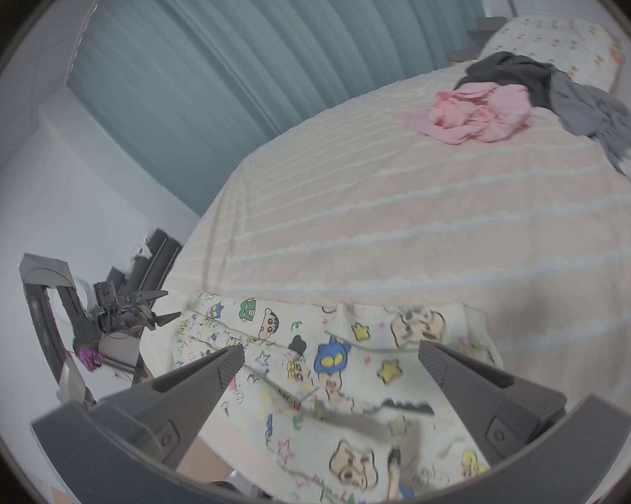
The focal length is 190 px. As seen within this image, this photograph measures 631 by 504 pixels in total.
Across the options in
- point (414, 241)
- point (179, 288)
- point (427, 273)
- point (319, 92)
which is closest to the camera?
point (427, 273)

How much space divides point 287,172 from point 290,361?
58.8cm

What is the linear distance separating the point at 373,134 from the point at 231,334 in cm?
59.7

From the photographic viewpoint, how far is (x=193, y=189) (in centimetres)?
189.9

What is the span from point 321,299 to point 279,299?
0.084 metres

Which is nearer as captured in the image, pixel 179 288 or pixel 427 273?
pixel 427 273

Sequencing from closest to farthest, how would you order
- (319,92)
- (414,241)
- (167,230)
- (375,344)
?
(375,344)
(414,241)
(319,92)
(167,230)

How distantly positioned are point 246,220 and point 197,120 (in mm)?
1454

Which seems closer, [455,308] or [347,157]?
[455,308]

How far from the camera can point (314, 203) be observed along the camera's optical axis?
412mm

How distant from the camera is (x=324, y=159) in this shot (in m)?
0.529

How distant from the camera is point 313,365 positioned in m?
0.178

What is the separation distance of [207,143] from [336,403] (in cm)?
198.0

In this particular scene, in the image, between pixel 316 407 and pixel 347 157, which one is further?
pixel 347 157

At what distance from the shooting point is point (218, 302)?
395 millimetres

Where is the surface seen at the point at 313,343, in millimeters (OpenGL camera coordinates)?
(-3, -114, -220)

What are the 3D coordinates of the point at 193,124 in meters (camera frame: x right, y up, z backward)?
(-1.075, 1.103, -1.264)

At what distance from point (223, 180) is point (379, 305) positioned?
2.053 metres

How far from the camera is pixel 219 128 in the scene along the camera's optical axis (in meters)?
1.313

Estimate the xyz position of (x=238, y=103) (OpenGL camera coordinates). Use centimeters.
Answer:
(-59.7, 111.9, -113.1)

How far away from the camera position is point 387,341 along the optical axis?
0.161 metres

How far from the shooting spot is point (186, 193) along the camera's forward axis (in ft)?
6.357

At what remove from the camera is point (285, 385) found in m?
0.205
